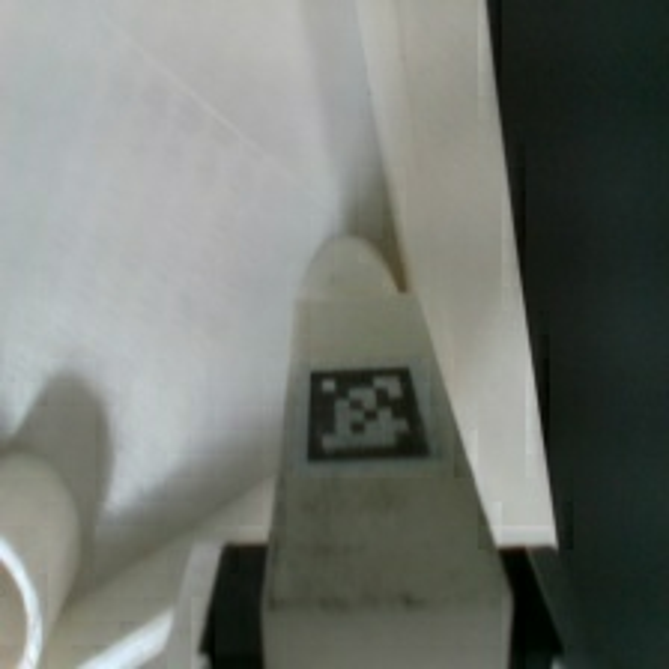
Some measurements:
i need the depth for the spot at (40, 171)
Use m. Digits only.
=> 0.139
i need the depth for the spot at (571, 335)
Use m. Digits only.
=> 0.156
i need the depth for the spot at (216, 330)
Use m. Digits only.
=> 0.149
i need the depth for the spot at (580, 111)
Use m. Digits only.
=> 0.143
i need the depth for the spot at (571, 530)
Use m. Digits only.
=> 0.168
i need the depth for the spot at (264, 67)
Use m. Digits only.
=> 0.136
